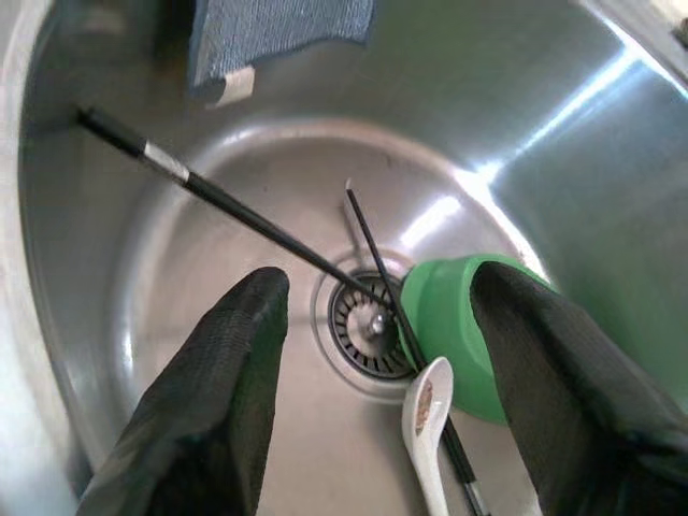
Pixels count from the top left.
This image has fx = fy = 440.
The distance of the surface at (539, 362) from the surface at (332, 238) is about 29.5 cm.
Along the camera's viewing axis, the surface at (490, 190) is 38.3 cm out.
The distance from the surface at (553, 180) to the surface at (520, 354) is 31.6 cm.
The real-world distance between the surface at (442, 67) and the surface at (490, 190) is approximately 11.7 cm.
